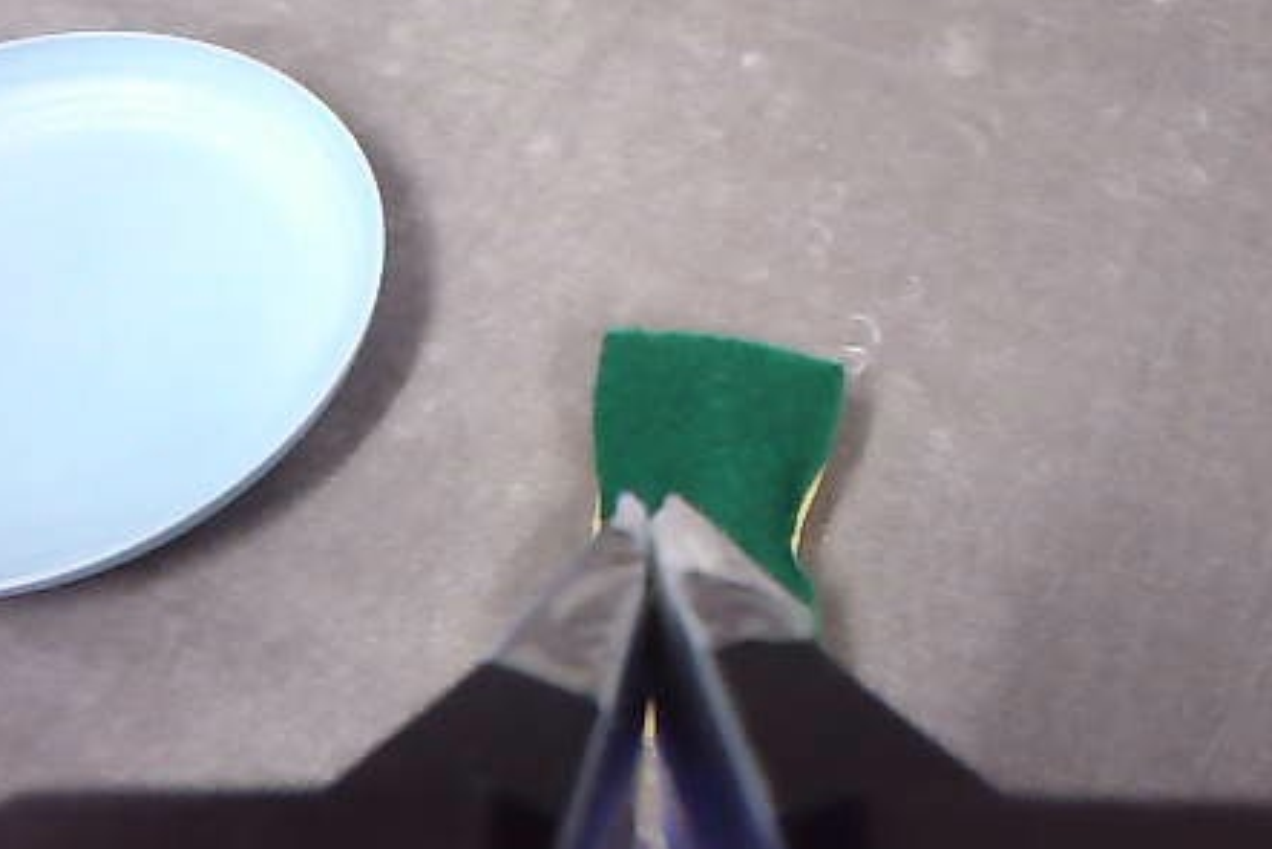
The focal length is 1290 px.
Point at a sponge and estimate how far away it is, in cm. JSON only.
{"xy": [723, 424], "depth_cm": 33.9}
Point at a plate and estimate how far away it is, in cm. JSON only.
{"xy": [50, 289], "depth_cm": 39.9}
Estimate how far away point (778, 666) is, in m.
0.096
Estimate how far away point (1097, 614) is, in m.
0.347
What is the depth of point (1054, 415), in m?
0.383
